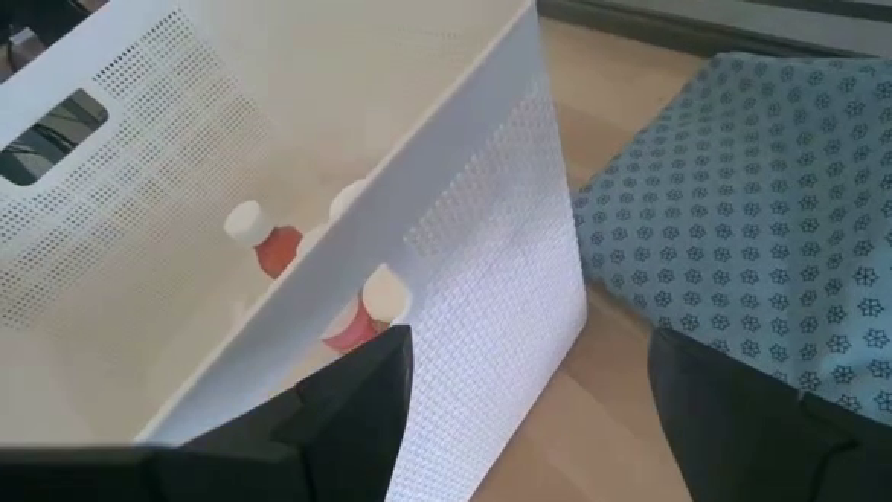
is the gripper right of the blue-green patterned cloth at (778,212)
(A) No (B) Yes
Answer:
(A) No
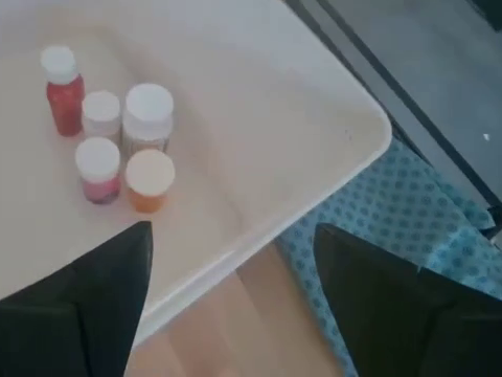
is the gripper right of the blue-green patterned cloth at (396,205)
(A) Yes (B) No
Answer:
(B) No
